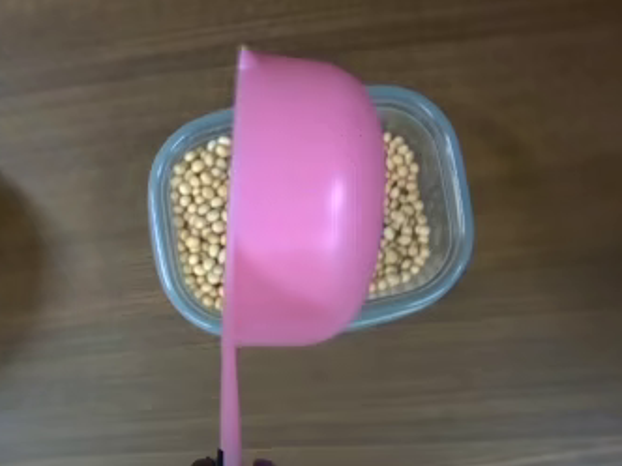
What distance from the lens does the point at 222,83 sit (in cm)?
38.6

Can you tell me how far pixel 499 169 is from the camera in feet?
1.285

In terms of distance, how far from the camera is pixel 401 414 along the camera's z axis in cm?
37.5

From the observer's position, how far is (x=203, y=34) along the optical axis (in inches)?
15.29

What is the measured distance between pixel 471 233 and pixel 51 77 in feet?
0.899

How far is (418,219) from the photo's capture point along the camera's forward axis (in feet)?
1.148

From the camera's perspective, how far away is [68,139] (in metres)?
0.377

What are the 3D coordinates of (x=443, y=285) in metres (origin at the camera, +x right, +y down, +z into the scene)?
(0.064, 0.026, 0.310)

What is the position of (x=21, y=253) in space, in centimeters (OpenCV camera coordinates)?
(-18.5, 1.3, 36.9)

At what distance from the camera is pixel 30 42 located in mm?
381

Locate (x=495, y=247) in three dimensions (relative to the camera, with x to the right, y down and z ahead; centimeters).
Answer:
(11.1, 1.0, 38.8)

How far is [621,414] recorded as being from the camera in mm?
383

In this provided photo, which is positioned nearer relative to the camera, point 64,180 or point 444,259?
point 444,259

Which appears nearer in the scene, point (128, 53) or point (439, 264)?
point (439, 264)

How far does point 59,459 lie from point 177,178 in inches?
7.81

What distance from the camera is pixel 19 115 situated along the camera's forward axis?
37.7 cm

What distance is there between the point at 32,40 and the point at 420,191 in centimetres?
26.4

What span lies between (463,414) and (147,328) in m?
0.202

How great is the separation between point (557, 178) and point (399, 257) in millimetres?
122

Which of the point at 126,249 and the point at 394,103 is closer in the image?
the point at 394,103

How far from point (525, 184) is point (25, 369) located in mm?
333
